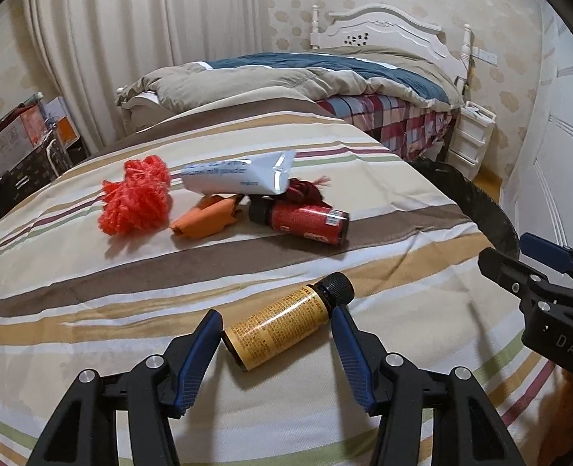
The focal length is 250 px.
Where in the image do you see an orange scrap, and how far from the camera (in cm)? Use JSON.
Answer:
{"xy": [204, 219], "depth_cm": 16.9}

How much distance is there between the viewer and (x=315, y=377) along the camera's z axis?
0.351 feet

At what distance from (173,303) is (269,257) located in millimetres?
70

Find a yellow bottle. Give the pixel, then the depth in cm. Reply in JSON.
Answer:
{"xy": [286, 328], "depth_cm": 10.7}

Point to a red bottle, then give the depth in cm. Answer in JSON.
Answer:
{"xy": [304, 223], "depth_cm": 16.1}

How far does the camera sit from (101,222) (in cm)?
15.6

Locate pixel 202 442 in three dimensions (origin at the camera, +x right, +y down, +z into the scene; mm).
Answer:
(-39, 99, 80)

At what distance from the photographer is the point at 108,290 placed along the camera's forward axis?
0.463ft

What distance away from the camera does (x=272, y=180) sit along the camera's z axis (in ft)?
0.539

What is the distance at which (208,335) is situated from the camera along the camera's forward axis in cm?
9.3

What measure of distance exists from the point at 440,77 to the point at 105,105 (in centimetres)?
235.7

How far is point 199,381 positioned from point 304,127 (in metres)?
0.333

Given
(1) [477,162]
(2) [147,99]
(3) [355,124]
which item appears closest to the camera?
(3) [355,124]

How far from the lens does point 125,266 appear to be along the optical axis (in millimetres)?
157

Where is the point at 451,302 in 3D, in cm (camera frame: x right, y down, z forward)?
(11.2, 4.4, 13.4)

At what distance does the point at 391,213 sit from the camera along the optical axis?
192mm

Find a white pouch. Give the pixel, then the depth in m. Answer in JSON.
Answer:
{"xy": [238, 176], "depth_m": 0.169}

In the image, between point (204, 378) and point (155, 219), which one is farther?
point (155, 219)

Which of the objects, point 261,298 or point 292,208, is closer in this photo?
point 261,298

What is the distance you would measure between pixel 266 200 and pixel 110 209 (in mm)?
127

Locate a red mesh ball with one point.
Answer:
(135, 200)

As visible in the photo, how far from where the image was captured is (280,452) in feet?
0.259
